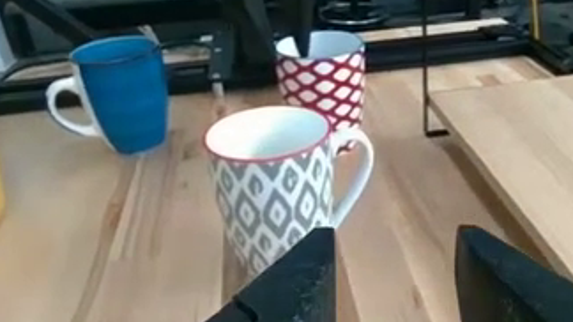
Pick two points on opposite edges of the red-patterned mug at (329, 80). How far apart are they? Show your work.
Real size: about 7.7 cm
Opposite edges: (278, 80), (363, 80)
Size in pixels = 363 - 278 = 85 px
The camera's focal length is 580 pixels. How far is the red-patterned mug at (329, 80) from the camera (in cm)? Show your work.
Depth = focal length * real size / size in pixels = 580 * 7.7 / 85 = 52.5 cm
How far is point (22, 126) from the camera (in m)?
0.67
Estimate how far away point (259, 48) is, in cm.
49.3
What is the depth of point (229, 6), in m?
0.48
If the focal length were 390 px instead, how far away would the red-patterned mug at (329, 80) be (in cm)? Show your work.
Depth = focal length * real size / size in pixels = 390 * 7.7 / 85 = 35.3 cm
